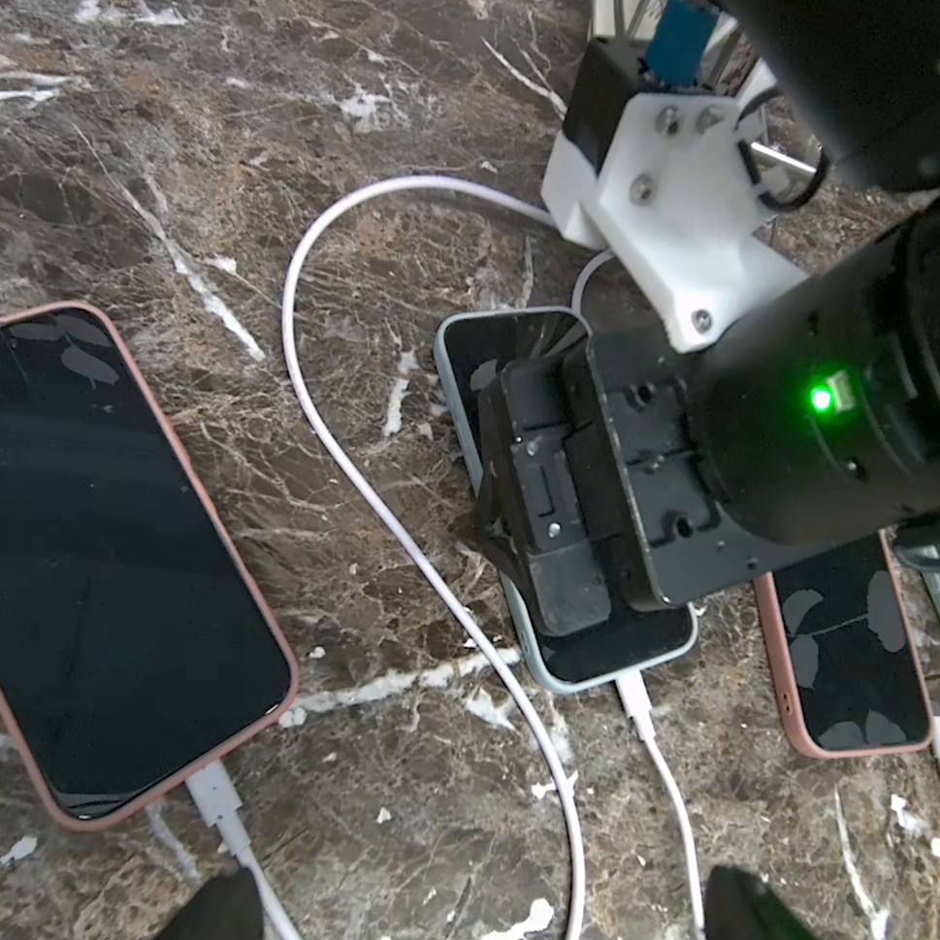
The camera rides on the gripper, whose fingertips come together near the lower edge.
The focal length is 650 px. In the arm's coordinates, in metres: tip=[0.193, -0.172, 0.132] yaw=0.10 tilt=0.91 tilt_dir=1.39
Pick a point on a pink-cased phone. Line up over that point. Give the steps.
Pink-cased phone: pixel (68, 563)
Spot straight below the gripper: (345, 857)
Error right in the image ≈ -0.091 m
Error up in the image ≈ 0.077 m
Image right, in the arm's axes = (cos(yaw), sin(yaw)) = (cos(0.10), sin(0.10)) = (0.995, 0.100)
Image up, in the arm's axes = (-sin(yaw), cos(yaw)) = (-0.100, 0.995)
Move = error right × image right + error up × image up = -0.091 × (0.995, 0.100) + 0.077 × (-0.100, 0.995) = (-0.098, 0.068) m
Goal = tip + move = (0.193, -0.172) + (-0.098, 0.068) = (0.095, -0.104) m
Length of the move = √((-0.098)² + 0.068²) = 0.119 m
Lined up before the move (within 0.02 m)? 0.119 ≥ 0.02, so no
